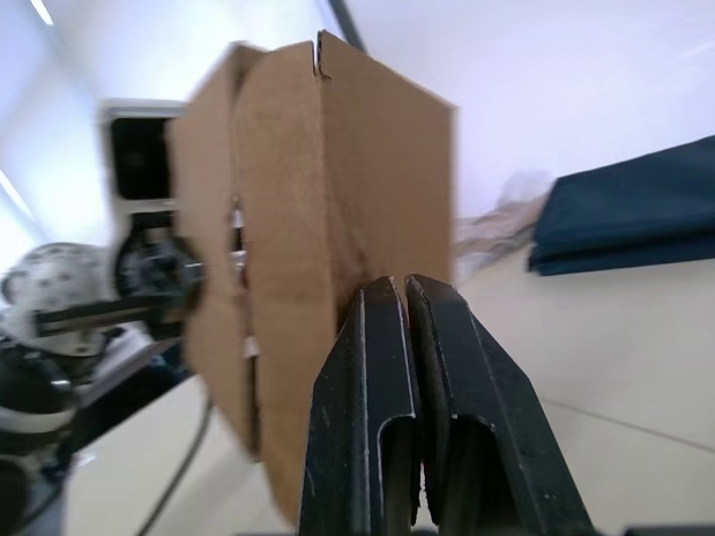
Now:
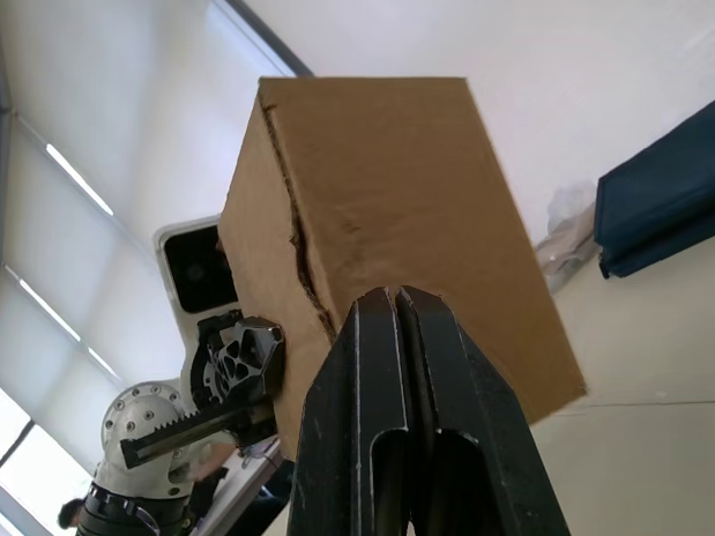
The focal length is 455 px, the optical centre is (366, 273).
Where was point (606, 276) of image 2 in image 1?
[529, 270]
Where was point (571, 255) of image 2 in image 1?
[506, 240]
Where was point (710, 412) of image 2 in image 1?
[562, 412]
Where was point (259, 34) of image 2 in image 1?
out of view
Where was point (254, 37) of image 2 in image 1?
out of view
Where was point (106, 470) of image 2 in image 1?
[16, 326]
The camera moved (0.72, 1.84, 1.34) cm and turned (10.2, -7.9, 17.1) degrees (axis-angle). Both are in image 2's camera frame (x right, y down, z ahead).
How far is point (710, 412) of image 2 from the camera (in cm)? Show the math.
Match in image 1: (562, 412)
Lens distortion: small
Without the rotation = (562, 412) rotated by (-10.2, 7.9, -17.1) degrees = (709, 435)
Shift in y = 435 - 412 = 23 px
Pixels from centre = 435 - 273 = 162 px
Depth = (focal length · move down - pixels from centre · move ahead) / shift = (455 · 1.84 - 162 · 1.34) / 23 = (837.2 - 217.08) / 23 = 620.12 / 23 = 27.0 cm
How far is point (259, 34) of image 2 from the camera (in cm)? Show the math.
Match in image 1: out of view, so can't triangulate
Depth ≈ 96.3 cm
